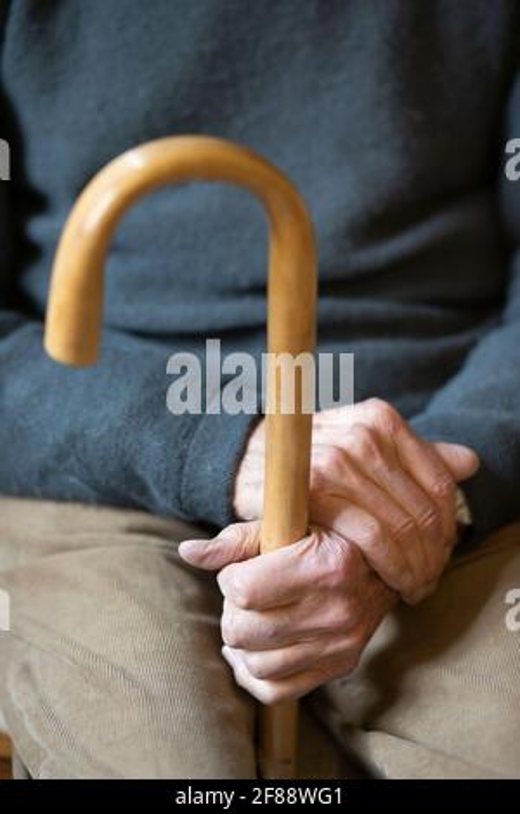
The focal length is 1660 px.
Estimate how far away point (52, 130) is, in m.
1.15
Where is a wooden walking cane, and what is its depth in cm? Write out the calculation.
Location: (285, 324)
Edges: (155, 142), (290, 776)
Size in the image = √((290 - 155)² + (776 - 142)²) = 648 px
Actual size ≈ 32.0 cm
Distance = focal length × actual size / size in the image = 1660 × 32.0 / 648 = 82.0 cm
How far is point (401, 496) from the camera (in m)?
0.99
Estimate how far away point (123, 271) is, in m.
1.16
